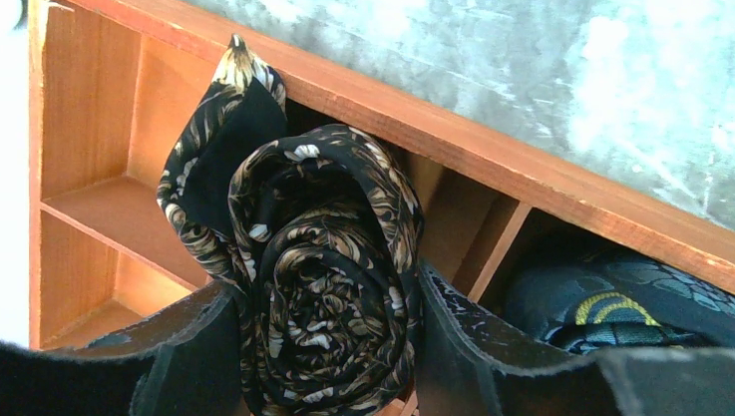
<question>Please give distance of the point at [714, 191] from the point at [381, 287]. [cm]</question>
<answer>about 12.0 centimeters</answer>
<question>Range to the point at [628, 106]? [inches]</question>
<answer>about 5.6 inches</answer>
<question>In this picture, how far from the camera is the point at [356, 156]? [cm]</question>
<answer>about 10.3 centimeters</answer>
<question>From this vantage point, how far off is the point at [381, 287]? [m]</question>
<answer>about 0.106 meters</answer>
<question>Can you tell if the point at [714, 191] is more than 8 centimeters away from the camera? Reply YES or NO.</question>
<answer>YES</answer>
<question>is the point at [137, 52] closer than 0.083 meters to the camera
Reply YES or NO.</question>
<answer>NO</answer>
